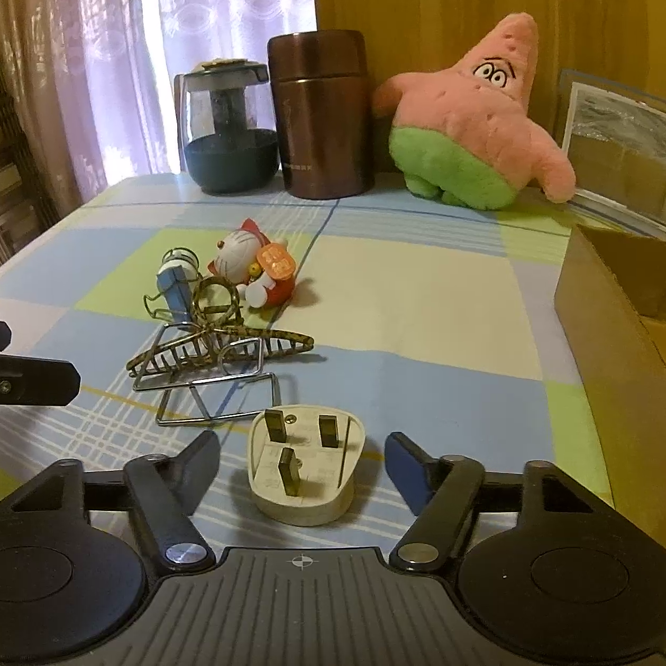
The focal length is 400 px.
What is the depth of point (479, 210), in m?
0.370
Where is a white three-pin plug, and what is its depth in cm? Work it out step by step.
Location: (302, 467)
Edges: (246, 453), (355, 475)
Size in the image = √((355 - 246)² + (475 - 453)²) = 111 px
Real size ≈ 4.5 cm
Depth = focal length · real size / size in the image = 400 · 4.5 / 111 = 16.2 cm
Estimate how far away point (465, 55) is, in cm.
32.4
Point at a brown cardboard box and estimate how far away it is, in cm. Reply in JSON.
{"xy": [630, 316], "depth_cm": 13.1}
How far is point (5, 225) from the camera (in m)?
1.572
